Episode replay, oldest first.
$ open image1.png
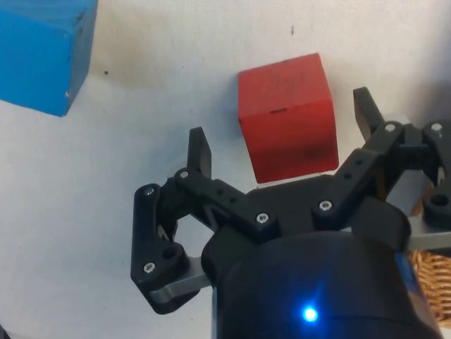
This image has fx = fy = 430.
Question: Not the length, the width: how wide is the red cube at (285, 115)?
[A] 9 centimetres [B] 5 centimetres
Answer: [B] 5 centimetres

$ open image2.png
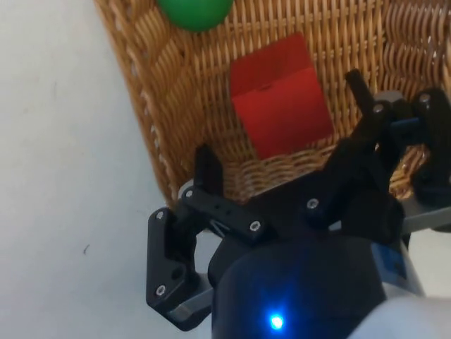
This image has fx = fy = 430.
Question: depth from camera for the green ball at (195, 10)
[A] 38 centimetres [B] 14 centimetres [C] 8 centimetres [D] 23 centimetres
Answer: [D] 23 centimetres

